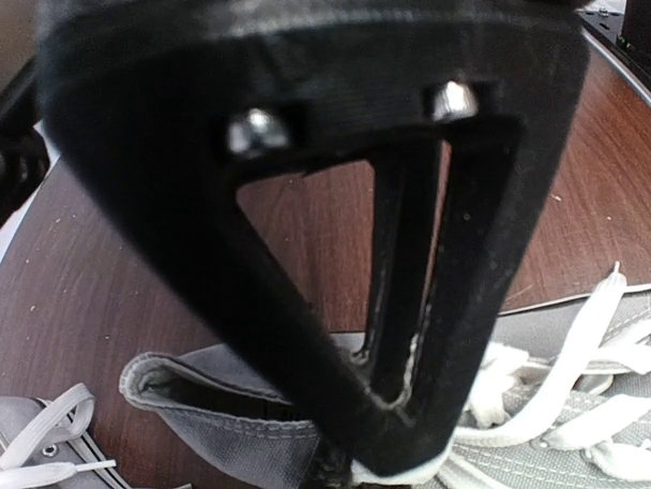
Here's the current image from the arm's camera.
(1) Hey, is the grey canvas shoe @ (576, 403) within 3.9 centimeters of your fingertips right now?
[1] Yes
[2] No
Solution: 2
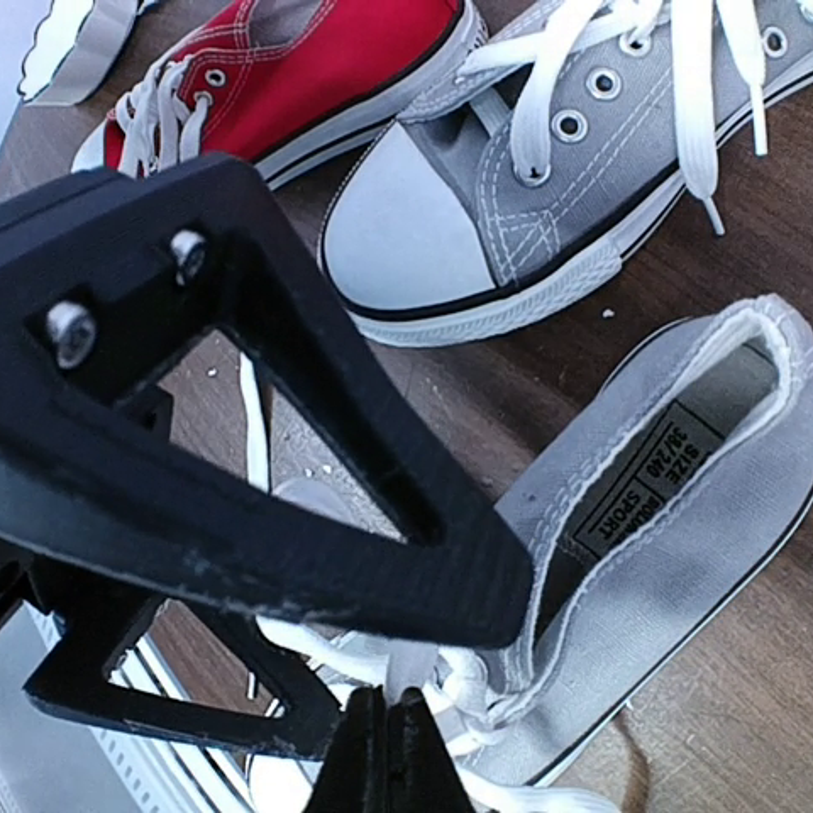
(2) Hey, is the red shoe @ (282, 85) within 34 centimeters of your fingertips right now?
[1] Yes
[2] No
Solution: 1
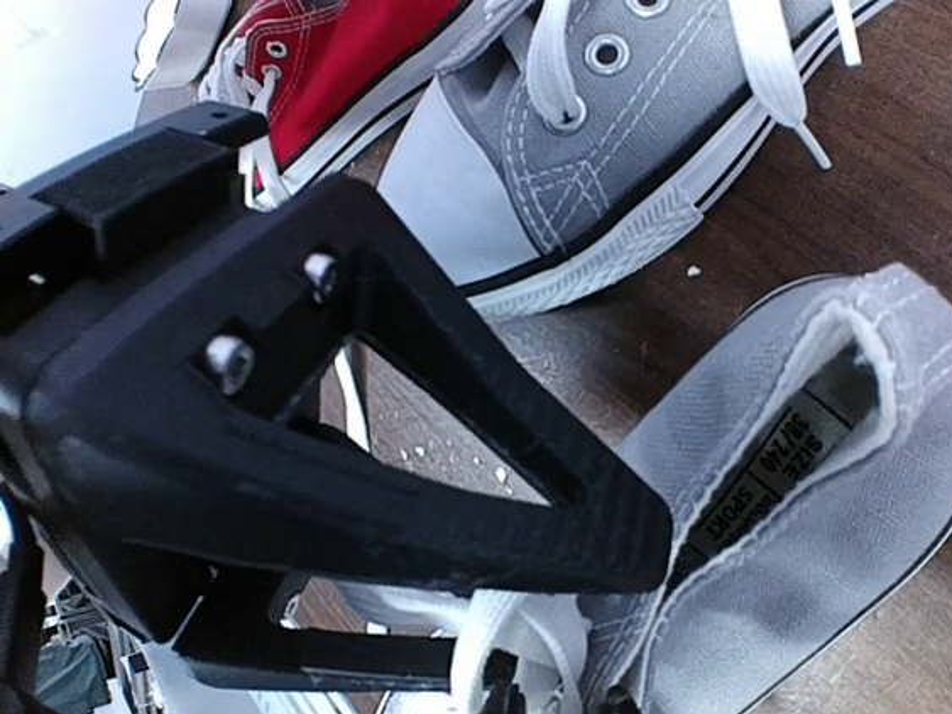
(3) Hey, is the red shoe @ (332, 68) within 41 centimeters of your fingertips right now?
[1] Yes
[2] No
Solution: 1
